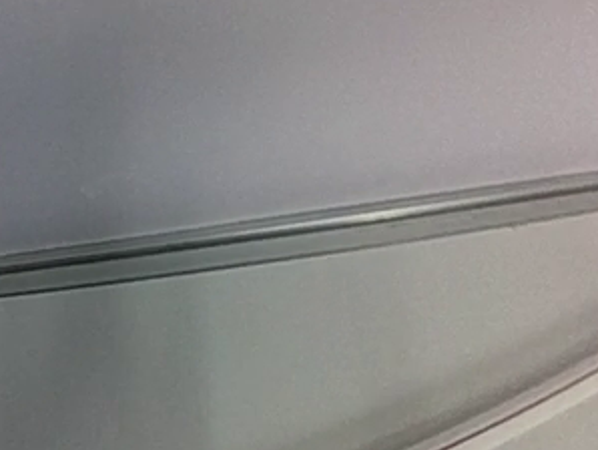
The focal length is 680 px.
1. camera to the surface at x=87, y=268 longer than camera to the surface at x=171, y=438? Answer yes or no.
yes
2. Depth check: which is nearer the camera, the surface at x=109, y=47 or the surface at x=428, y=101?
the surface at x=109, y=47
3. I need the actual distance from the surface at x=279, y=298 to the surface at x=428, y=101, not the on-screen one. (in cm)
approximately 18.5cm
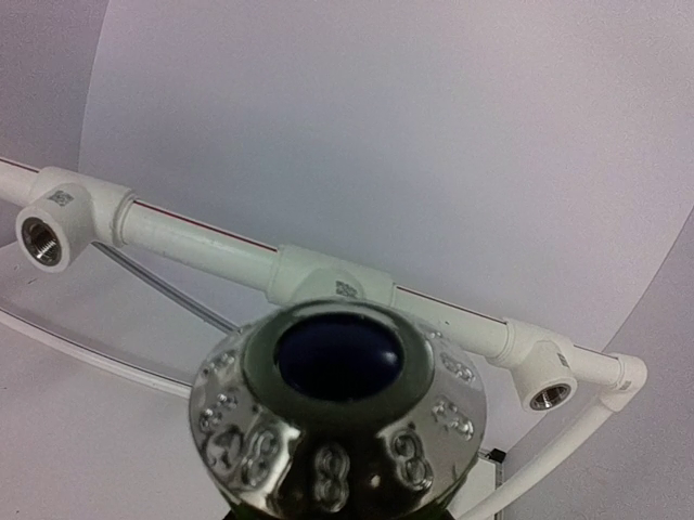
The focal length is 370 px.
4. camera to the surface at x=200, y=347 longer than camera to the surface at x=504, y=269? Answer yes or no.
yes
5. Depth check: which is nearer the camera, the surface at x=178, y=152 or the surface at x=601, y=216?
the surface at x=601, y=216
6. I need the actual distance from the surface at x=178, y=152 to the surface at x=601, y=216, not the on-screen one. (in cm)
approximately 72.1cm
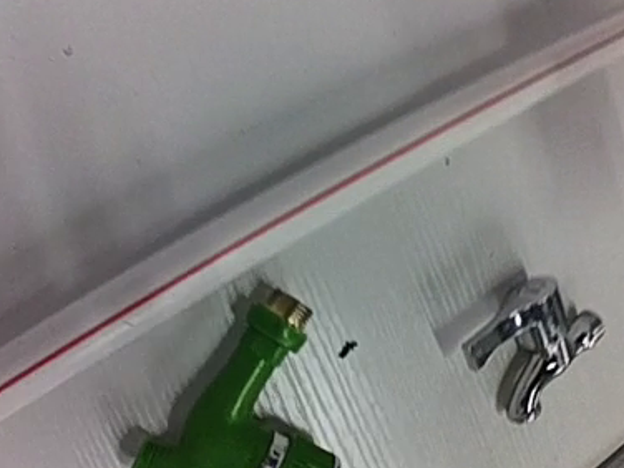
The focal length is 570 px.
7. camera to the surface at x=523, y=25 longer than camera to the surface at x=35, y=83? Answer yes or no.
yes
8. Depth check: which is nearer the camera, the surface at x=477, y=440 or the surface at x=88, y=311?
the surface at x=88, y=311
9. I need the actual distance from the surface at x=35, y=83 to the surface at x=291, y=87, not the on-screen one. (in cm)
approximately 11.7cm
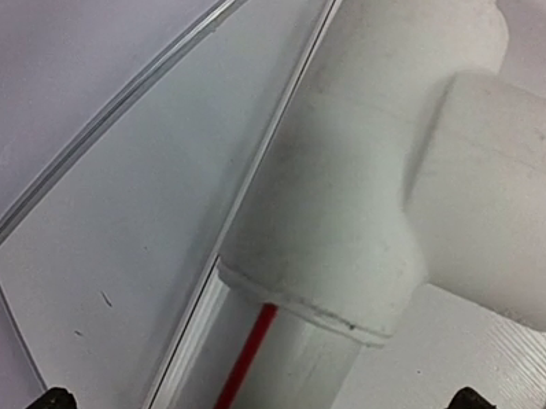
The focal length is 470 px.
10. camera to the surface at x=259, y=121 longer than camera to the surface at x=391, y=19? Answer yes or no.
yes
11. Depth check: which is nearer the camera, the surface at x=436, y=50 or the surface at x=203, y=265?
the surface at x=436, y=50
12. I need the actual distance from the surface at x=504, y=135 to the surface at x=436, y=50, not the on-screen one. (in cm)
approximately 1.8cm
